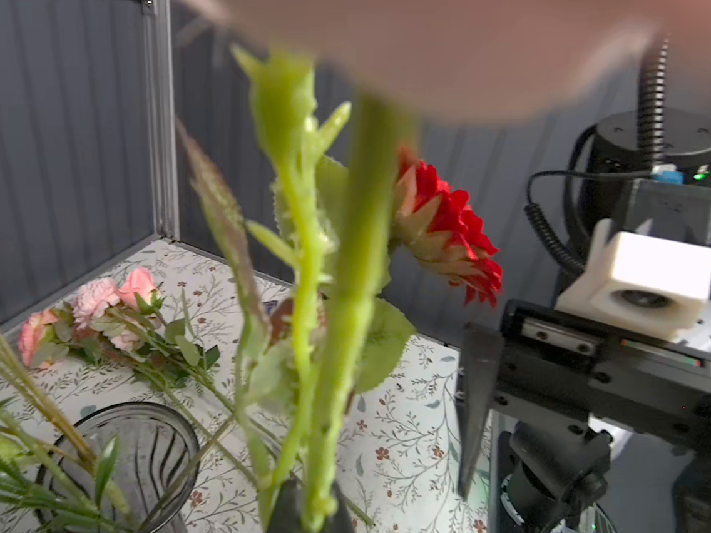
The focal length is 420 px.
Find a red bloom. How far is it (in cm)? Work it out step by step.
Location: (439, 226)
Edge pixels: (419, 261), (468, 203)
Span in the image = sqrt((468 - 419)**2 + (261 - 203)**2) = 76 px
Actual span ~ 3.6 cm
Depth = focal length * actual span / span in the image = 420 * 3.6 / 76 = 19.9 cm
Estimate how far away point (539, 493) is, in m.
0.459
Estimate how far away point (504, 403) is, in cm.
26.1
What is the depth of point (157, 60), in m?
0.780
